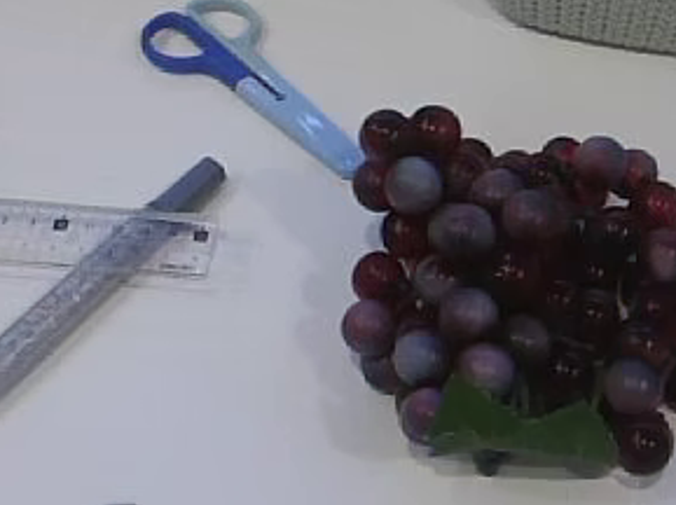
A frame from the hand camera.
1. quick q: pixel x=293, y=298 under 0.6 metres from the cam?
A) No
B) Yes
B) Yes
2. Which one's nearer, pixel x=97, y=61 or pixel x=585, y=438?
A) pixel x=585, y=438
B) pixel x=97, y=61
A) pixel x=585, y=438
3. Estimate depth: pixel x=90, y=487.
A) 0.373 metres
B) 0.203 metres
A) 0.373 metres
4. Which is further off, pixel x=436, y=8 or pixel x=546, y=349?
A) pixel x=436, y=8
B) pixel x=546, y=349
A) pixel x=436, y=8
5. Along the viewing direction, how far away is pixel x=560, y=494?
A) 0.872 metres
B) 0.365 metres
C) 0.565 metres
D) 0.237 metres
B) 0.365 metres
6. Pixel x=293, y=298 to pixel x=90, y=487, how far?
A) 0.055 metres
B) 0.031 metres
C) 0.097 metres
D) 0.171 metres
C) 0.097 metres
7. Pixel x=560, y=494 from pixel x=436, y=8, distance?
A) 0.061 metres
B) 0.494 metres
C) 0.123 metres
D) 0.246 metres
D) 0.246 metres
